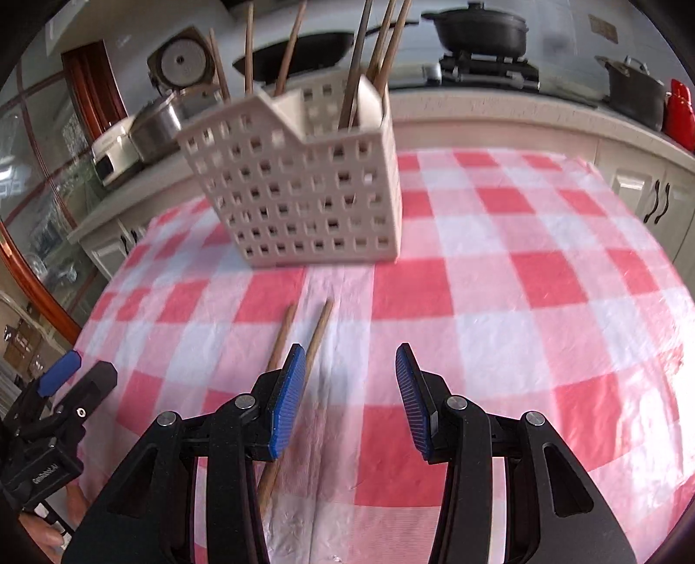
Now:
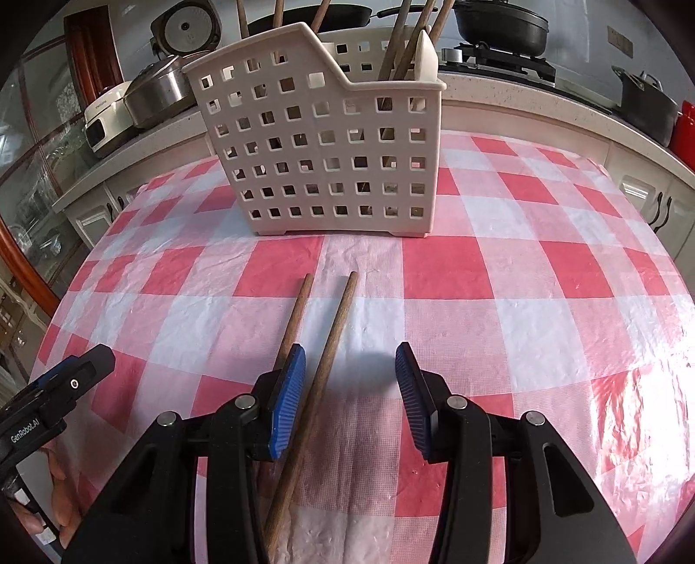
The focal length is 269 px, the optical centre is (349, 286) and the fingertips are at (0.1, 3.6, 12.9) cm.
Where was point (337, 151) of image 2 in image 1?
[305, 195]
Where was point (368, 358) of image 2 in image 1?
[336, 372]
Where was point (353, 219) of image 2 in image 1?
[329, 251]
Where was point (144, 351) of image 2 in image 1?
[161, 371]
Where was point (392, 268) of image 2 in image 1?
[362, 293]
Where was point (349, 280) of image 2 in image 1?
[326, 305]
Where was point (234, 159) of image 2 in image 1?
[225, 207]
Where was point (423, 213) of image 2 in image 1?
[388, 242]
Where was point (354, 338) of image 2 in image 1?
[327, 356]
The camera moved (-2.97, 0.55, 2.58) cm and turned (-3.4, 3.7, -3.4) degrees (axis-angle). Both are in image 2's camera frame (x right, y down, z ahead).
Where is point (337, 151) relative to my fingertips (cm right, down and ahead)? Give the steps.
In image 1: (305, 195)
Lens distortion: small
With the camera's turn undone = (305, 195) rotated by (3.4, -3.7, 3.4) degrees = (292, 172)
Disparity in x = 292 - 337 = -45 px
Pixels from centre = 292 - 349 = -57 px
Depth = (focal length * move right - pixels from centre * move ahead) / disparity = (269 * (-2.97) - (-57) * 2.58) / (-45) = (-798.93 - (-147.06)) / (-45) = -651.87 / (-45) = 14.5 cm
Right of the camera ~ -0.7 cm
Down from the camera ~ -8.0 cm
Offset = (right, down, depth) - fingertips = (-0.7, -8.0, 14.5) - (0.1, 3.6, 12.9) = (-0.8, -11.6, 1.6) cm
Is that point where the fingertips would close? no
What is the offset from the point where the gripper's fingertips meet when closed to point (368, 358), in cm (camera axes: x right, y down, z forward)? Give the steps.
In image 1: (336, 372)
Lens distortion: small
With the camera's turn undone = (336, 372) rotated by (3.4, -3.7, 3.4) degrees = (314, 354)
Disparity in x = 314 - 368 = -54 px
Pixels from centre = 314 - 349 = -35 px
Depth = (focal length * move right - pixels from centre * move ahead) / disparity = (269 * (-2.97) - (-35) * 2.58) / (-54) = (-798.93 - (-90.3)) / (-54) = -708.63 / (-54) = 13.1 cm
Right of the camera = (x - centre x) * depth / focal length = (368 - 349) * 13.1 / 269 = 0.9 cm
Down from the camera = (y - centre y) * depth / focal length = (358 - 286) * 13.1 / 269 = 3.5 cm
Offset = (right, down, depth) - fingertips = (0.9, 3.5, 13.1) - (0.1, 3.6, 12.9) = (0.8, -0.1, 0.2) cm
Is that point where the fingertips would close? yes
